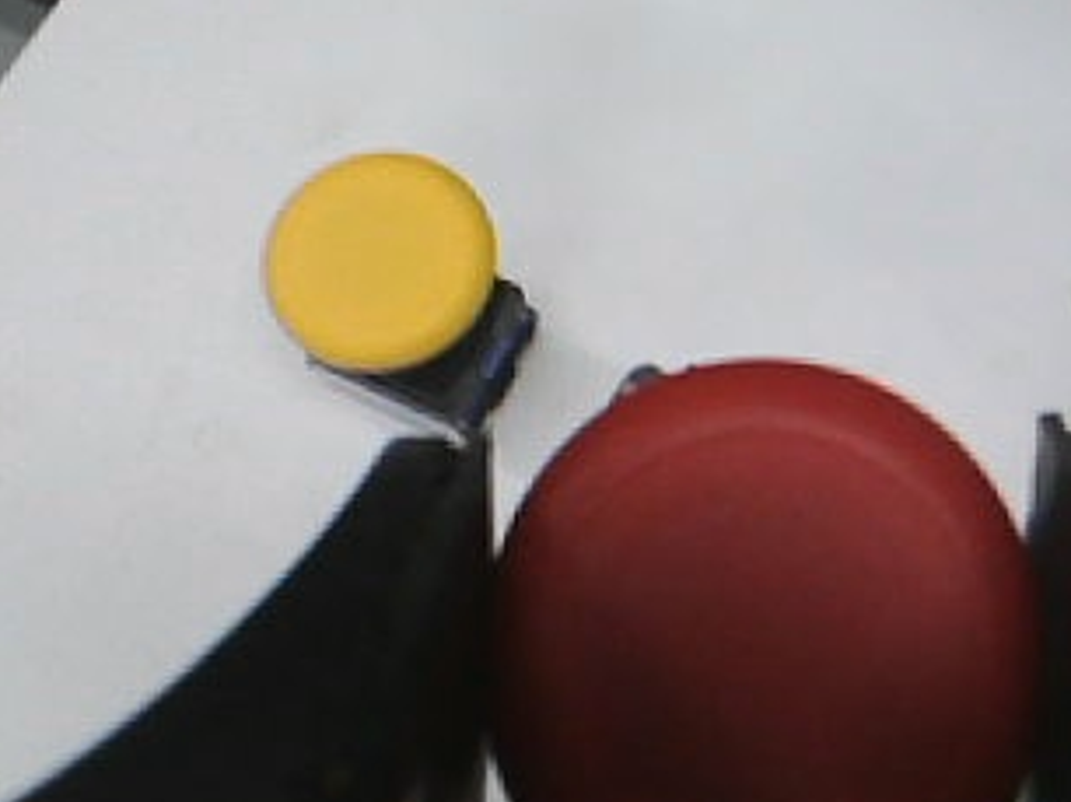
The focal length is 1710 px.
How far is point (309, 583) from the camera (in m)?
0.096
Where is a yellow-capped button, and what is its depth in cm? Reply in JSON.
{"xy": [383, 246], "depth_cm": 28.5}
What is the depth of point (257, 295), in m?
0.357
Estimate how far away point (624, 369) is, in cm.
35.6
